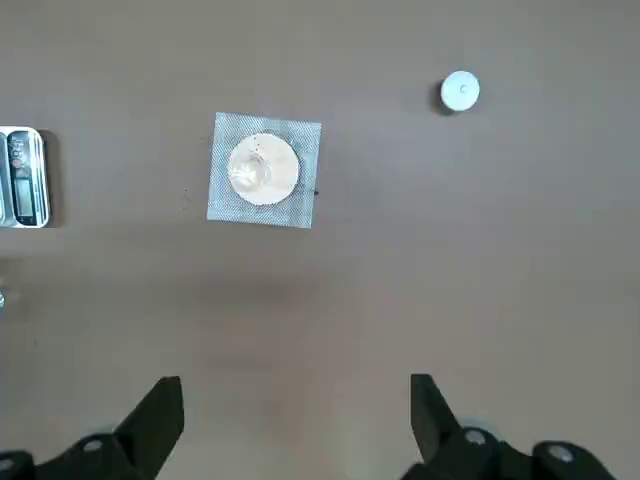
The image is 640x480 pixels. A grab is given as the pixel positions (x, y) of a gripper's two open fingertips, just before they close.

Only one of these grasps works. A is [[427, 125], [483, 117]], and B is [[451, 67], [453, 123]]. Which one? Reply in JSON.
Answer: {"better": "B", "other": "slips"}

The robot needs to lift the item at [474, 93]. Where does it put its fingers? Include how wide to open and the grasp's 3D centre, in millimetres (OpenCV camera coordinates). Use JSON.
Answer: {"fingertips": [[440, 74], [466, 116]], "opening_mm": 71, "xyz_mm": [189, -209, 551]}

